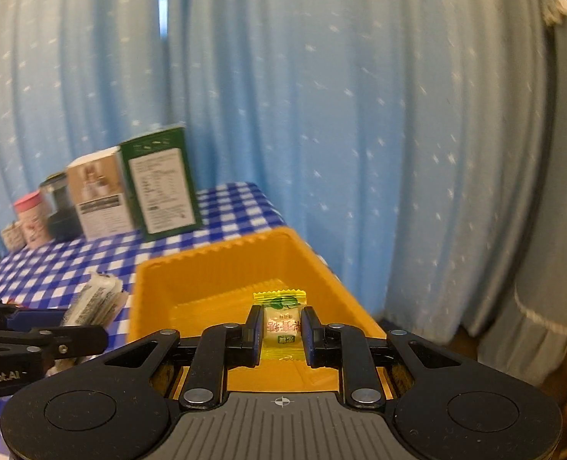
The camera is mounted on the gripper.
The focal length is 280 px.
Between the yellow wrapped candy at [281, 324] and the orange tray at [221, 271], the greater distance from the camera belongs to the orange tray.
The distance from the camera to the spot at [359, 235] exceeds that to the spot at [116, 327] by 624 mm.
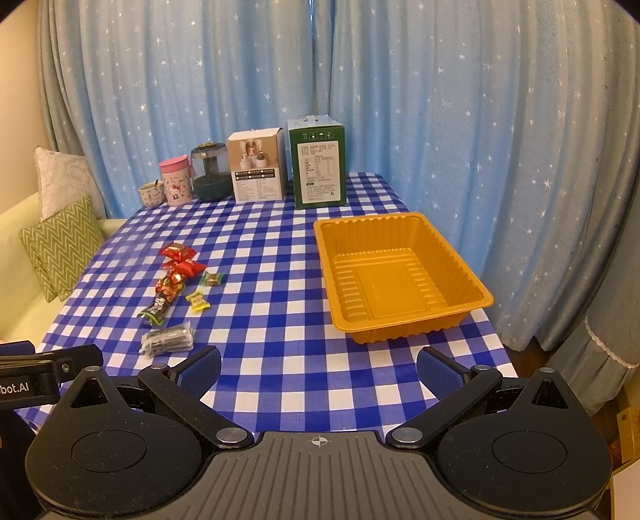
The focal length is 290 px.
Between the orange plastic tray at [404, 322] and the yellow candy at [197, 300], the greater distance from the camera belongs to the yellow candy.
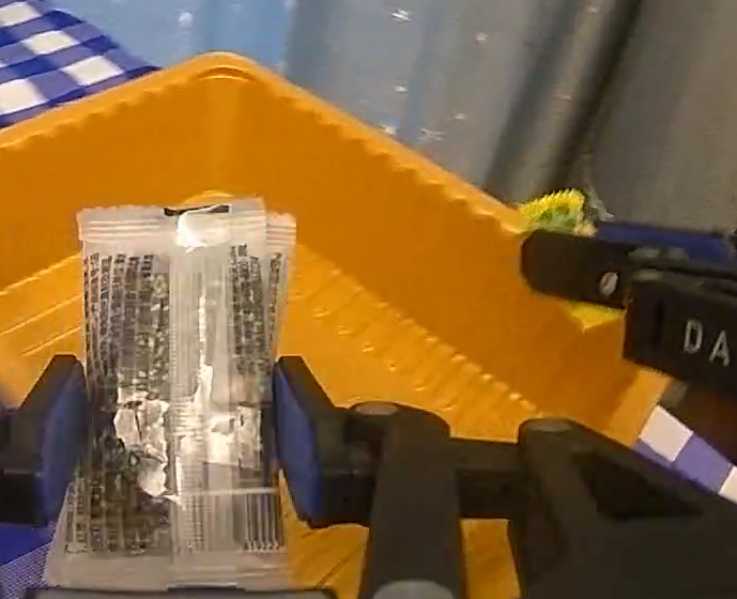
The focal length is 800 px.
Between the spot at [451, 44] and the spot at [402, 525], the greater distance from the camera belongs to the spot at [451, 44].
